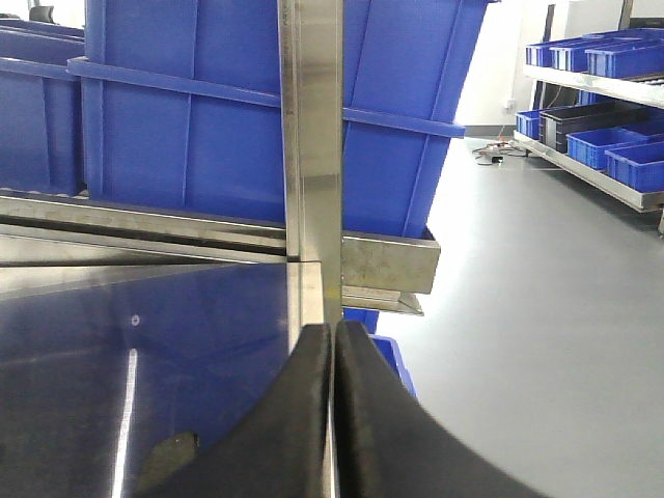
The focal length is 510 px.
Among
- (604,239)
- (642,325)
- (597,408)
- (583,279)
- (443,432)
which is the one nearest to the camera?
(443,432)

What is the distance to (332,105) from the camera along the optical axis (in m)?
0.54

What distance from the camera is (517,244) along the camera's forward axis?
2932 mm

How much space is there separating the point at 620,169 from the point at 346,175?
10.444 feet

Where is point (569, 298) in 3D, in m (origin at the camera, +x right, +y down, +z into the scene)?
(1.077, 0.300, 2.351)

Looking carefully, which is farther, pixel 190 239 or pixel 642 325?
pixel 642 325

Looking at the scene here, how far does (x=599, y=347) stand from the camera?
1999mm

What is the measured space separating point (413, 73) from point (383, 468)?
610 mm

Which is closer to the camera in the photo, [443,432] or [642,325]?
[443,432]

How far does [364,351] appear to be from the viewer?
105 mm

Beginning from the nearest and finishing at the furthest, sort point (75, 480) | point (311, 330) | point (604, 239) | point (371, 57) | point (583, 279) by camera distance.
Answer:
point (311, 330)
point (75, 480)
point (371, 57)
point (583, 279)
point (604, 239)

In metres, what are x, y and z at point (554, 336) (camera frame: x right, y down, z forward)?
(0.885, 0.416, 2.059)

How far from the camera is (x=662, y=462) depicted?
1.47 metres

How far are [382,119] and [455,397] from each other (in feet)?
4.39

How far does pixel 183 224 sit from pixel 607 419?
1.57 meters

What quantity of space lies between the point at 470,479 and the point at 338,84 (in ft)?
1.64

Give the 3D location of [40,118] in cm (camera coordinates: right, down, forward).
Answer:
(-36.8, -14.4, 65.3)

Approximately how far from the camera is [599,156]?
11.642 ft

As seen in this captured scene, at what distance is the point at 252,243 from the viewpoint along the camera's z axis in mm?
639

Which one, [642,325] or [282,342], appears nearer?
[282,342]

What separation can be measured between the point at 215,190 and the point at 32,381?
12.75 inches

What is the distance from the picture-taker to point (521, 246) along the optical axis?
2900 millimetres

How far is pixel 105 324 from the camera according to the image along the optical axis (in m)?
0.47
